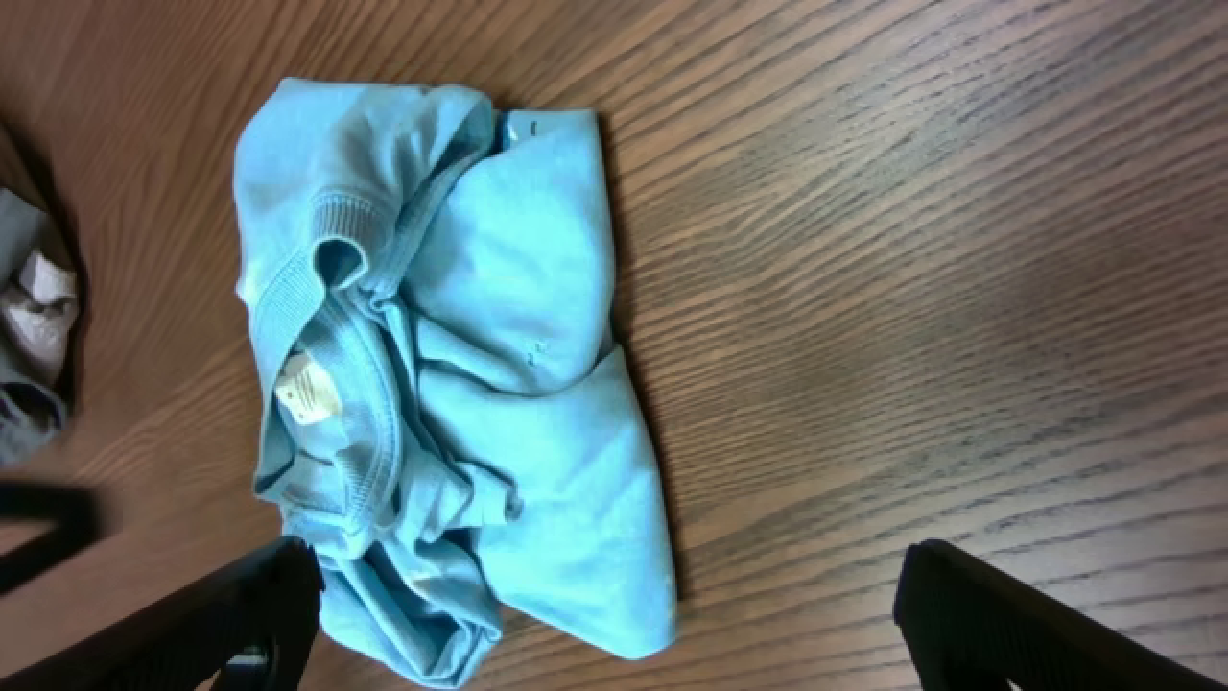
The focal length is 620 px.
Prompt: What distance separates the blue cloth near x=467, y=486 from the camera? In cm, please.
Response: 22.9 cm.

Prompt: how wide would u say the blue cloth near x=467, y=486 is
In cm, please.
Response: 13.4 cm.

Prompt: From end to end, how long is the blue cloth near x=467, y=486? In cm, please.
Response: 23.2 cm.

